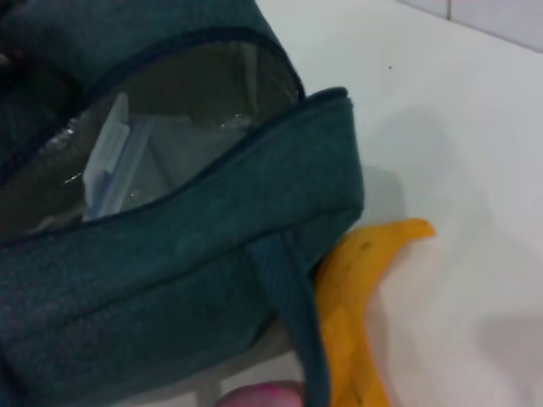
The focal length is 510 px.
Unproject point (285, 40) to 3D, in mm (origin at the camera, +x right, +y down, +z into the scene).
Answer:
(8, -155, 482)

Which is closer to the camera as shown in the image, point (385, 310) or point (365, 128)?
point (385, 310)

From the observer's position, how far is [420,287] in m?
0.32

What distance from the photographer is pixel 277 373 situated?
31.4cm

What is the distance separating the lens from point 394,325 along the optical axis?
313mm

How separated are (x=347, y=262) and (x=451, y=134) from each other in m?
0.13

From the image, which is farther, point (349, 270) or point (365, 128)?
point (365, 128)

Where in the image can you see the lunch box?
(111, 165)

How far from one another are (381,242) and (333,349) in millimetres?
77

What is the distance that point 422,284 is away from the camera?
32.2cm

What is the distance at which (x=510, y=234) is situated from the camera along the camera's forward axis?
1.074 feet

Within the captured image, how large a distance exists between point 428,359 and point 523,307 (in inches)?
2.50

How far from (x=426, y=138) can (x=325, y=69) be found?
4.62 inches

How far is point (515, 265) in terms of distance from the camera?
31.5 cm

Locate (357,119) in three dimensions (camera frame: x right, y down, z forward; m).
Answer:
(0.064, -0.068, 0.409)

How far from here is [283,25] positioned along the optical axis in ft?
1.62

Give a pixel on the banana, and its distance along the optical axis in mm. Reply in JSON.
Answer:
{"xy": [361, 281], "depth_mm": 322}

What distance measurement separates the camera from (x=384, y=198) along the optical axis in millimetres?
362
